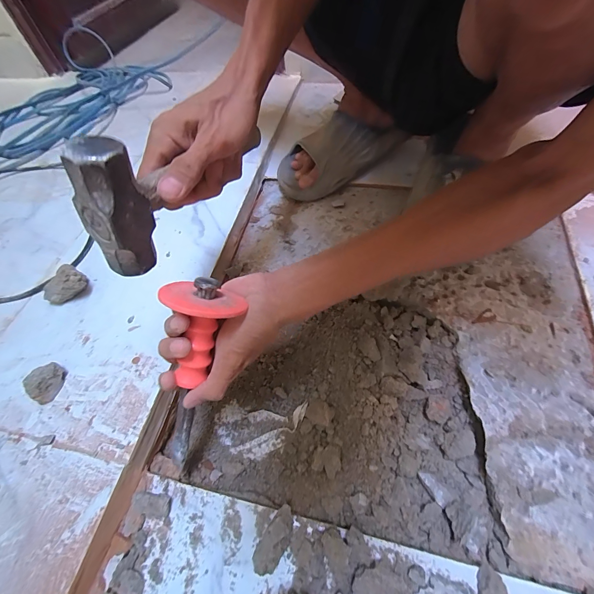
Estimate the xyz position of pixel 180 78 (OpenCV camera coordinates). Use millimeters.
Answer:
(-309, -578, 818)

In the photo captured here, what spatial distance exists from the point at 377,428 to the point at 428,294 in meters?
0.198

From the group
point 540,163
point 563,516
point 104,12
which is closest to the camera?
point 540,163

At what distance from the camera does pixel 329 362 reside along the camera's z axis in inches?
15.94

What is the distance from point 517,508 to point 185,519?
12.88 inches

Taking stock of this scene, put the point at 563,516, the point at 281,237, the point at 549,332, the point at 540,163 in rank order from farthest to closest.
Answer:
the point at 281,237, the point at 549,332, the point at 563,516, the point at 540,163

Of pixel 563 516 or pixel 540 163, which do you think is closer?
pixel 540 163

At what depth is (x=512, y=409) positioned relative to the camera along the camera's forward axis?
0.347m

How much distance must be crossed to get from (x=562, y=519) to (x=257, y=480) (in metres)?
0.311

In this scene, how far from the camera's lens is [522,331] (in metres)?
0.396

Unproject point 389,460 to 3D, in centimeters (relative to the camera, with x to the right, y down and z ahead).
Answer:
(10.4, 18.3, 34.7)

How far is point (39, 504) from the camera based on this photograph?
0.983ft

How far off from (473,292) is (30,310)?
619mm

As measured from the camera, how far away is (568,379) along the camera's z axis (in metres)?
0.360

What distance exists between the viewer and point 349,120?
1.669 feet

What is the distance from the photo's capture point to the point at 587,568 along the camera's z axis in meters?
0.274

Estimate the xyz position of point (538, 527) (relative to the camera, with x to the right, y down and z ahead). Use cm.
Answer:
(22.9, 21.8, 29.2)

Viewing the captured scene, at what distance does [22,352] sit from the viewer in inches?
15.50

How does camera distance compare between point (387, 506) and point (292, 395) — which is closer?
point (387, 506)

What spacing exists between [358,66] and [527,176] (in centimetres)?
30.5

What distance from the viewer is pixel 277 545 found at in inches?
10.97

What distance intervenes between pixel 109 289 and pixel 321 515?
0.397 metres
